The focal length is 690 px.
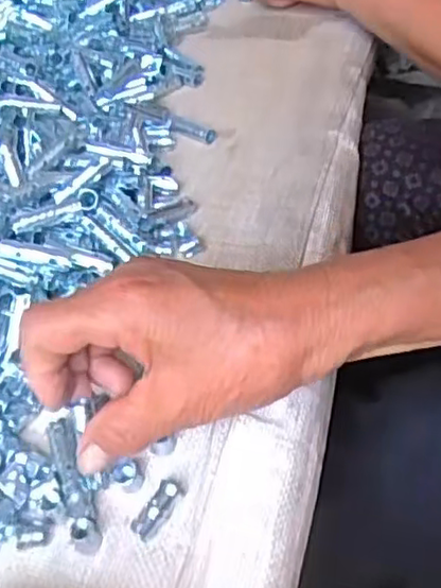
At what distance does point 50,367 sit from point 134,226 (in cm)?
12.5

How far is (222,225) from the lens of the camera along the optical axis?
0.41 m

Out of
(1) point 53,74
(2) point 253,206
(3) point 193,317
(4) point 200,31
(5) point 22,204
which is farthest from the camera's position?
(4) point 200,31

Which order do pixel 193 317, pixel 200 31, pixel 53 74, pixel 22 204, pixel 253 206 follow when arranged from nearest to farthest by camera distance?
1. pixel 193 317
2. pixel 22 204
3. pixel 253 206
4. pixel 53 74
5. pixel 200 31

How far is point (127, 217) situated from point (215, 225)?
5.6cm

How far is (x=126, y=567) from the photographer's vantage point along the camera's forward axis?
11.52 inches

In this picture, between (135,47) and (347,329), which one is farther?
(135,47)

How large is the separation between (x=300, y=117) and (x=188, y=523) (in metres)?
0.28

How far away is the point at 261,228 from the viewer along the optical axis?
0.40 meters

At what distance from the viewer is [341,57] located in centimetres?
51.0

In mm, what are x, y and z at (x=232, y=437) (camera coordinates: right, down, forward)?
(5, 63, 313)

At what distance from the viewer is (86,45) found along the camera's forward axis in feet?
1.68

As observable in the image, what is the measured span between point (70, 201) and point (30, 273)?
0.05 metres

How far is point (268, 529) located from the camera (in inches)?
11.52

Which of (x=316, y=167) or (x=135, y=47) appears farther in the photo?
(x=135, y=47)

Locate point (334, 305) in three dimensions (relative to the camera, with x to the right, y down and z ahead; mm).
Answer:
(45, 4, 275)

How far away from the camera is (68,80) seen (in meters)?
0.49

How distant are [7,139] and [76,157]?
0.05 meters

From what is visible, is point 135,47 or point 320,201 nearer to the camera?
point 320,201

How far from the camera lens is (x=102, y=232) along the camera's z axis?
15.11 inches

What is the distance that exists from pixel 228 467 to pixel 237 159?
0.704 ft

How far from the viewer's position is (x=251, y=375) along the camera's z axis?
0.27 metres

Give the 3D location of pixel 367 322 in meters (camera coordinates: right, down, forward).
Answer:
(0.058, 0.010, 0.276)
